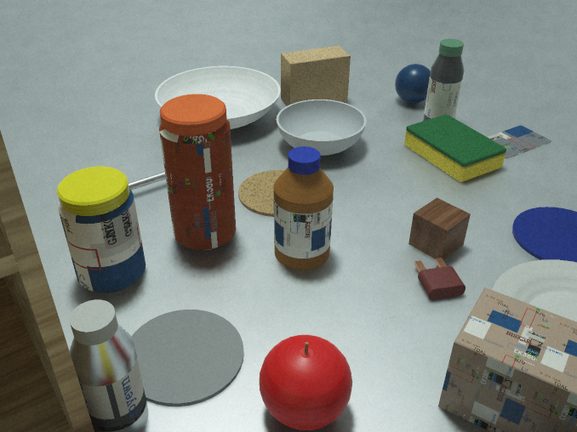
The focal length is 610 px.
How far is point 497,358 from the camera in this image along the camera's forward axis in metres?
0.43

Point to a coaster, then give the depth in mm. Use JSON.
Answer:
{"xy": [187, 356], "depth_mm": 516}

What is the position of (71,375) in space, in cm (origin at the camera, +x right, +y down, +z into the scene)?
(-14.0, 10.4, 38.9)

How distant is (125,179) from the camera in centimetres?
54.9

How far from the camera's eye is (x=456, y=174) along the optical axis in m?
0.74

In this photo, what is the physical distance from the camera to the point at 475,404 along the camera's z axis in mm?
458

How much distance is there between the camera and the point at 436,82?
2.671 ft

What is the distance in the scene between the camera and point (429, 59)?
105.6 cm

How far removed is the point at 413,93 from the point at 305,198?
0.40 meters

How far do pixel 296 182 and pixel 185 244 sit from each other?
146 mm

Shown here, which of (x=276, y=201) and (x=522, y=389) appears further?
(x=276, y=201)

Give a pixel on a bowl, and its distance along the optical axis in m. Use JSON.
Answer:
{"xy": [228, 88], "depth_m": 0.927}

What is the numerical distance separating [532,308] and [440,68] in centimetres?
42.9

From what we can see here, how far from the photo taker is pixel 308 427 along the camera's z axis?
43.9 centimetres

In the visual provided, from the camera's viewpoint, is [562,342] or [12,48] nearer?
[562,342]

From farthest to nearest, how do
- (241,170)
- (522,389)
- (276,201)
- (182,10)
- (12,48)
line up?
(182,10)
(12,48)
(241,170)
(276,201)
(522,389)

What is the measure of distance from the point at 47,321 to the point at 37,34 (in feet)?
3.17

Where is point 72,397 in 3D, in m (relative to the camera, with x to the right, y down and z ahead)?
(-0.144, 0.121, 0.399)

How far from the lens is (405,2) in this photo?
130.6 centimetres

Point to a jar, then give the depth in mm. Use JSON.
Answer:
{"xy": [198, 170], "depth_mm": 571}

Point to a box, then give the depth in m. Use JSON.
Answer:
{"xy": [315, 75], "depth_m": 0.874}
